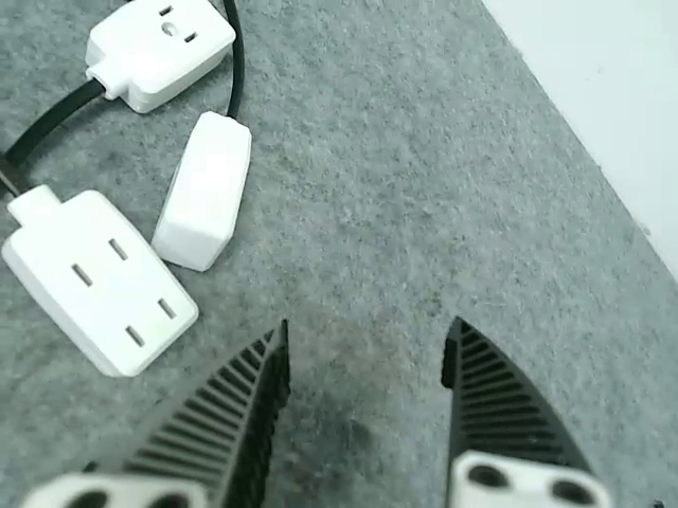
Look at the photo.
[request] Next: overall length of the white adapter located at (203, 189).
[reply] 5.5 cm.
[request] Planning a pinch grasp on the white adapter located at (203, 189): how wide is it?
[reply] 2.2 cm.
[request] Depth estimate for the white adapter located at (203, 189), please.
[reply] 15.1 cm.
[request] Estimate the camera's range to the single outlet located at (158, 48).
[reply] 17.0 cm.
